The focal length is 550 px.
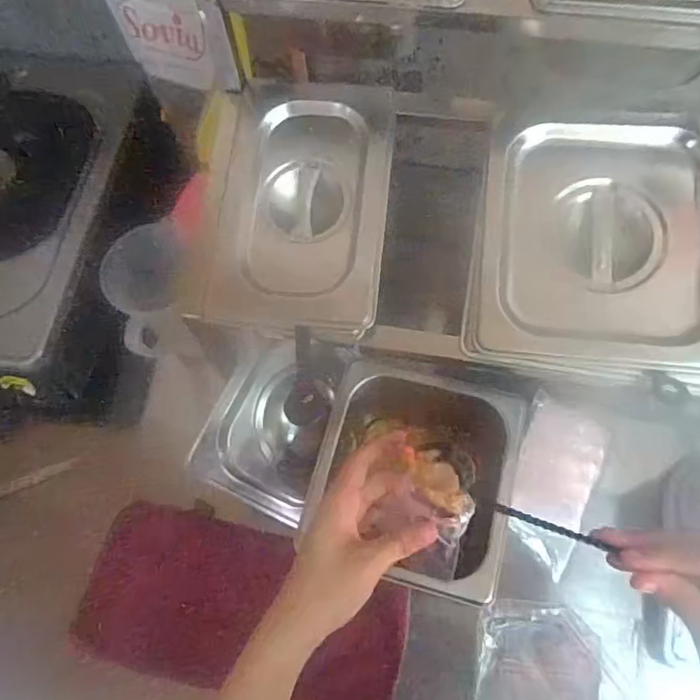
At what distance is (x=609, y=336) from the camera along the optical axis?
0.34m

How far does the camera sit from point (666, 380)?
0.33 meters

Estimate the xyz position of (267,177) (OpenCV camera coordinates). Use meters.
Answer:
(-0.058, -0.121, 0.385)

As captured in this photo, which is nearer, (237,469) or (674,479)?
(237,469)

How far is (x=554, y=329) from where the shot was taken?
0.35 m

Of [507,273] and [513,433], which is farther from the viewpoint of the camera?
[513,433]

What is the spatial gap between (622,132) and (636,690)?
17.67 inches

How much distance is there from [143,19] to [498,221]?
39.1cm

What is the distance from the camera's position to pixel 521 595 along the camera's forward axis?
1.593 ft

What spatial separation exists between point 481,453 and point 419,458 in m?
0.26

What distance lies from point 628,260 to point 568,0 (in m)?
0.16

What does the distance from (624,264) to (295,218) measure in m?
0.22

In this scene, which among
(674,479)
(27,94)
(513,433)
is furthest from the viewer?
(27,94)

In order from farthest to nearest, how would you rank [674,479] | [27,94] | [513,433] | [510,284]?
[27,94], [674,479], [513,433], [510,284]

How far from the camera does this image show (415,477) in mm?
324

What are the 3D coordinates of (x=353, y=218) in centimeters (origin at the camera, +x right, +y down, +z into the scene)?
(0.2, -8.9, 37.3)

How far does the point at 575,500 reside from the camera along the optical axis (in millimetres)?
506

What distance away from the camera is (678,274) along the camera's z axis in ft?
1.14

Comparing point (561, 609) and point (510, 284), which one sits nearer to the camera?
point (510, 284)

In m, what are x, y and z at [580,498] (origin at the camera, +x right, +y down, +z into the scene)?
(0.213, 0.137, 0.507)

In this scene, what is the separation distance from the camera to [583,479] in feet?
1.70

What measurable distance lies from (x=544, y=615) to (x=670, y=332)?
0.931ft

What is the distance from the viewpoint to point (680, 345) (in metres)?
0.33
